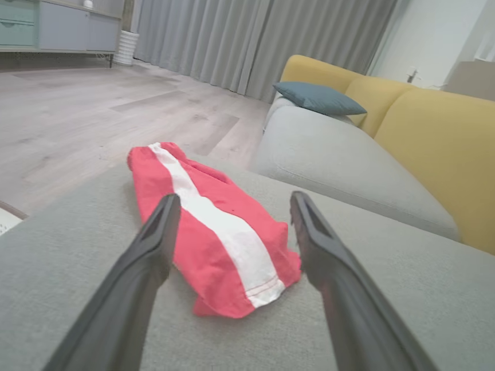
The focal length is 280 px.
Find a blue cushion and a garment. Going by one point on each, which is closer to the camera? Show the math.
Blue cushion: at (318, 98), depth ≈ 175.7 cm
Garment: at (236, 264), depth ≈ 26.2 cm
Comparison: 26.2 < 175.7
Closer to the camera: garment
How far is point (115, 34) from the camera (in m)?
2.801
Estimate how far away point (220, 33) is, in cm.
367.4
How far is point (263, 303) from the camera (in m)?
0.251
